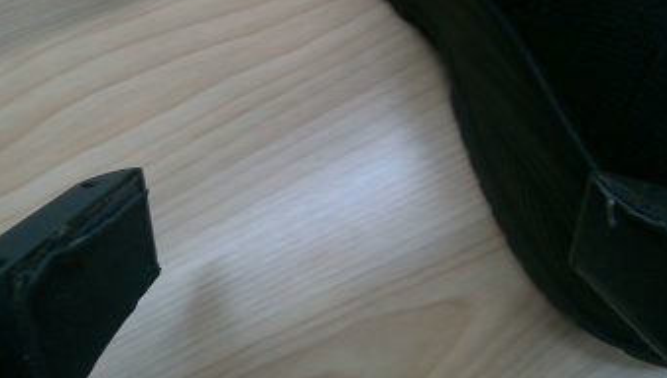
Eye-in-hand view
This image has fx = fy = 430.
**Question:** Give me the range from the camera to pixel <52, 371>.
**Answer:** 0.061m.

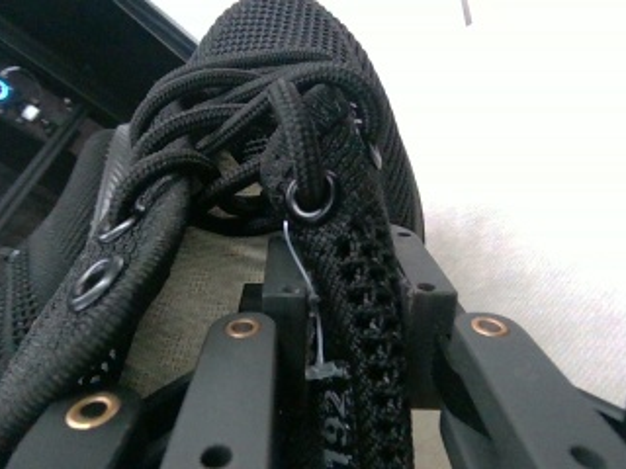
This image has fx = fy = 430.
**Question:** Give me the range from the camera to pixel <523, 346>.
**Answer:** 0.070m.

